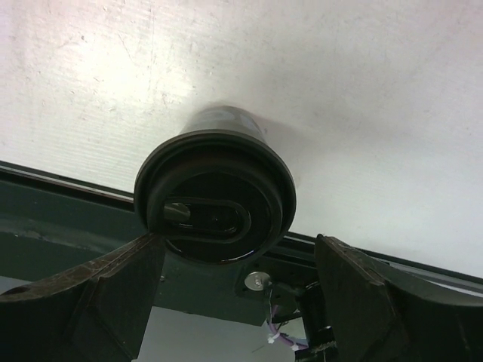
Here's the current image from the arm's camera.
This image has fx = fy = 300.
If the jaws kept going straight ahead, would they pass within 10 mm of the lidded coffee cup near (215, 188)?
no
